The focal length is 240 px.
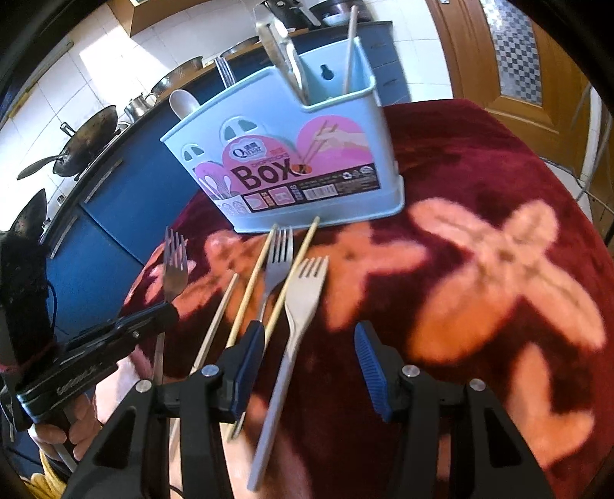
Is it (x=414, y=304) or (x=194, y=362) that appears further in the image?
(x=194, y=362)

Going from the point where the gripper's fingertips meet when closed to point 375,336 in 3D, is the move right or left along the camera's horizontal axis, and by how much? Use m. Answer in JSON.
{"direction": "right", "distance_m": 0.029}

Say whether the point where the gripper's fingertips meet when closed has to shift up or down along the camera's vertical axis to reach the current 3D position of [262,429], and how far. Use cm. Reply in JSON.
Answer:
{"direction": "down", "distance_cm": 5.9}

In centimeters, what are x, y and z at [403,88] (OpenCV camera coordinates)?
(58.1, -108.2, 103.3)

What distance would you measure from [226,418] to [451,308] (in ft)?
0.41

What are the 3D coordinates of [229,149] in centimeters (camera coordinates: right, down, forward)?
(-6.1, -9.2, 16.2)

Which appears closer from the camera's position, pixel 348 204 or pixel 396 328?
pixel 396 328

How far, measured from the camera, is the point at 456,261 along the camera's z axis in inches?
5.20

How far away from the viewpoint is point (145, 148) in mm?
458

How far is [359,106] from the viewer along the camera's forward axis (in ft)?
0.39

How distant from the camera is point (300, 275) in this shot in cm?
16.8

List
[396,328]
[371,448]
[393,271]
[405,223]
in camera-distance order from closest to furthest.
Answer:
[371,448]
[396,328]
[393,271]
[405,223]

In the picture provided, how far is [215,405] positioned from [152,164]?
66.5 centimetres

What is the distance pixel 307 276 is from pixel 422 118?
304 millimetres

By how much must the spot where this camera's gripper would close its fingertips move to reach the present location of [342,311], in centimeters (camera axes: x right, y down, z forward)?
(2.1, -0.9, 1.4)

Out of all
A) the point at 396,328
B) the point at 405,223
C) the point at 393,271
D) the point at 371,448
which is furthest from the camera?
the point at 405,223

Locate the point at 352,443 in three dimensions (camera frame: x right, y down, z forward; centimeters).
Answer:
(2.3, 9.0, 9.3)

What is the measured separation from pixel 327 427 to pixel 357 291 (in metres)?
0.09

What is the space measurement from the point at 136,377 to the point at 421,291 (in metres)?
0.28

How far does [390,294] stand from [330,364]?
5.5 cm

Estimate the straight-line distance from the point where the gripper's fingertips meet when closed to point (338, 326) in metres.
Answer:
0.02

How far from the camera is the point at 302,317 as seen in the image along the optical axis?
0.479 ft

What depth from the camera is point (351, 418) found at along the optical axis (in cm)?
10.2

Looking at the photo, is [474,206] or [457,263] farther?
[474,206]

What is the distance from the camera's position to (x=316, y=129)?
13.7cm

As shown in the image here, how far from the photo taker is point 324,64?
13.7 cm

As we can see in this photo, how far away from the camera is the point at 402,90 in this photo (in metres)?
1.04
